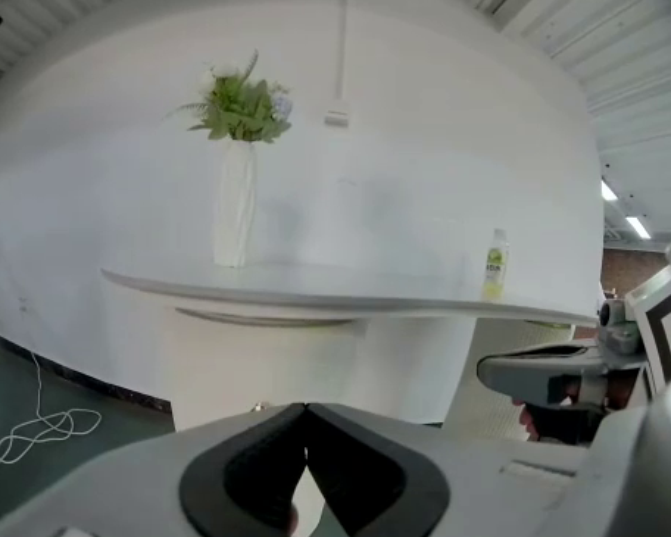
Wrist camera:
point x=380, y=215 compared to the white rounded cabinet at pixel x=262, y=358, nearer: white rounded cabinet at pixel x=262, y=358
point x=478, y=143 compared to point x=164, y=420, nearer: point x=164, y=420
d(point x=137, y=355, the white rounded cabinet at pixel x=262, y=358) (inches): 36.0
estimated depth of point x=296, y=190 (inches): 30.3
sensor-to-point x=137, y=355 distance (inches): 26.9
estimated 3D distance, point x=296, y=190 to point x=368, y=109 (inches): 17.3
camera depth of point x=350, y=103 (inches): 31.0
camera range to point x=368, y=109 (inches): 31.4
